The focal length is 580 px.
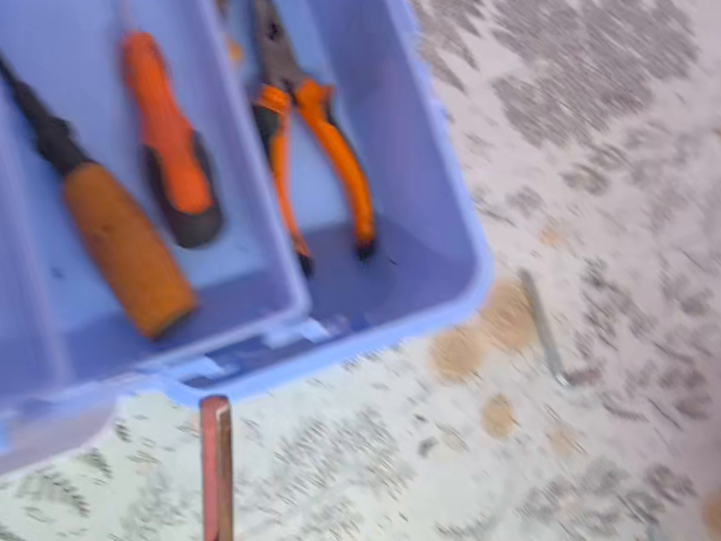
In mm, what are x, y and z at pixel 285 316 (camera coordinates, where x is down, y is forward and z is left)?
(16, 208, 28)

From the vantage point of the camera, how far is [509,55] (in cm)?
39.1

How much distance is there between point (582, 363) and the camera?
371 mm

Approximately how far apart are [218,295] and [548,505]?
0.755 ft

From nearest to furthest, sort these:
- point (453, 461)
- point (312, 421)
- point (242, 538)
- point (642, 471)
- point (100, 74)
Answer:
point (100, 74) → point (242, 538) → point (312, 421) → point (453, 461) → point (642, 471)

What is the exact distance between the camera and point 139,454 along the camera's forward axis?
0.895 ft

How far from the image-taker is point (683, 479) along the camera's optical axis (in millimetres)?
382

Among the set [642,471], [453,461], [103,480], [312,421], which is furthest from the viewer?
[642,471]

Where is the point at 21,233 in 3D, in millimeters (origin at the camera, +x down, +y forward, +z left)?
(-10, 150, 97)

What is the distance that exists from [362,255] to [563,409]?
14.1cm

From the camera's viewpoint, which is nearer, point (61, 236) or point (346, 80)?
point (61, 236)

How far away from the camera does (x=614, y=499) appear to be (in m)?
0.364

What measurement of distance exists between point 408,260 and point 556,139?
13.9 cm

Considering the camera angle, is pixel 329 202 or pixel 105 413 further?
pixel 329 202

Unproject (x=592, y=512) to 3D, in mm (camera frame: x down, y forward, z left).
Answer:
(124, 357, -121)

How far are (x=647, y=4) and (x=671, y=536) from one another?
307 mm

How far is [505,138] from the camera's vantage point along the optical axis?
38.0 centimetres

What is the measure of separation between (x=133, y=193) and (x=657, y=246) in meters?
0.324

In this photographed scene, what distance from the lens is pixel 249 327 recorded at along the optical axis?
0.661 feet

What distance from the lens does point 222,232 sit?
0.211 meters

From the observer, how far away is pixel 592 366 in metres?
0.373

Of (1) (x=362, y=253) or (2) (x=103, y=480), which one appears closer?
(2) (x=103, y=480)

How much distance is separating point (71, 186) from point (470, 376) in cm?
23.7
